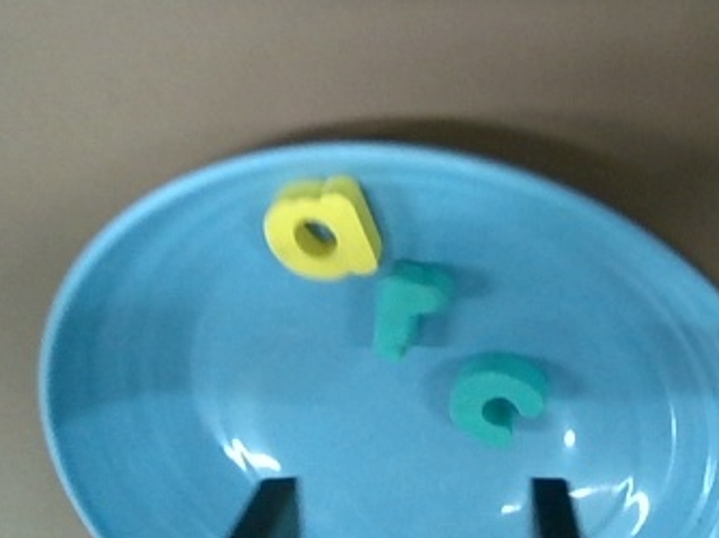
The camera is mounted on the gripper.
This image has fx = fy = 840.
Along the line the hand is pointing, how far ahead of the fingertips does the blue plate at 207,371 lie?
2.6 inches
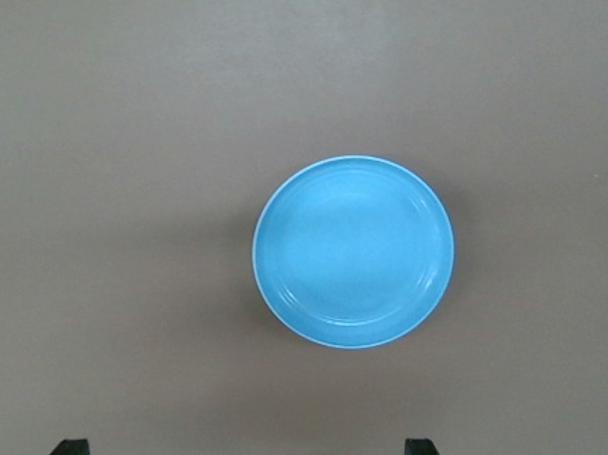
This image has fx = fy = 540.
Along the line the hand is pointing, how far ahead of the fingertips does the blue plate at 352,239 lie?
15.0 inches
